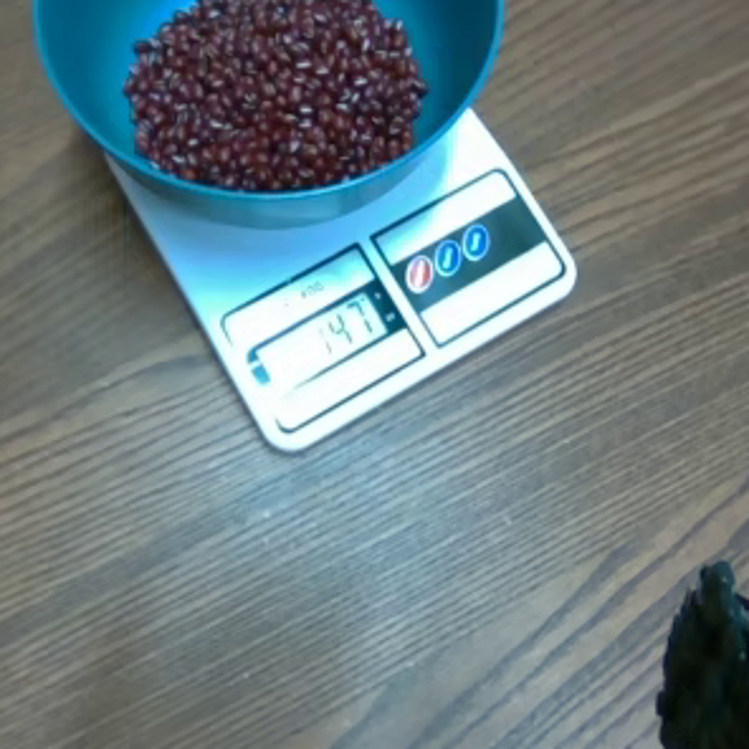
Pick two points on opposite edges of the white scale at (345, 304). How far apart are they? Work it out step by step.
True size ≈ 15.2 cm
Edge pixels: (196, 313), (494, 142)
Size in the image = √((494 − 196)² + (313 − 142)²) = 344 px
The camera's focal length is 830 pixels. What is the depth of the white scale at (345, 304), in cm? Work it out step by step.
Distance = focal length × true size ÷ size in the image = 830 × 15.2 ÷ 344 = 36.7 cm
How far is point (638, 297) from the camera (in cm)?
36.8
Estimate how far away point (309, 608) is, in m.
0.327
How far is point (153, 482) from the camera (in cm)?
34.1
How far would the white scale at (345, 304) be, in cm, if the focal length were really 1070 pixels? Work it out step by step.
Distance = focal length × true size ÷ size in the image = 1070 × 15.2 ÷ 344 = 47.3 cm
